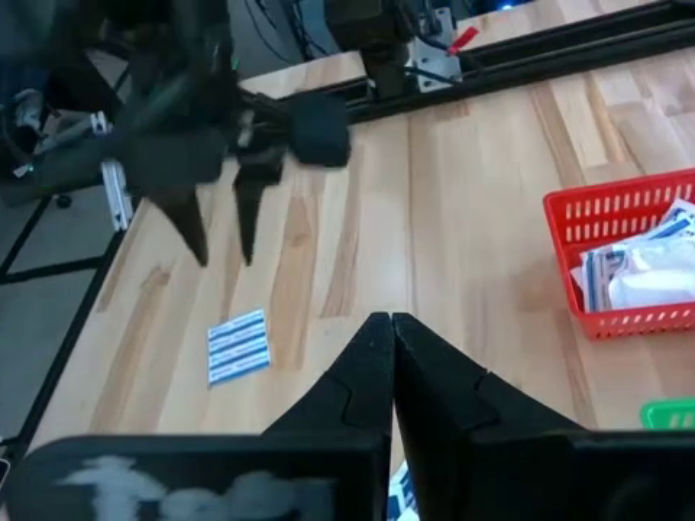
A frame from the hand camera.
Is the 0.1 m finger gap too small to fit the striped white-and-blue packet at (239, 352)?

no

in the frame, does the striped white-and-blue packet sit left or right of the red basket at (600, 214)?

left

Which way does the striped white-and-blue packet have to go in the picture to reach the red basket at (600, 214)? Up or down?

up

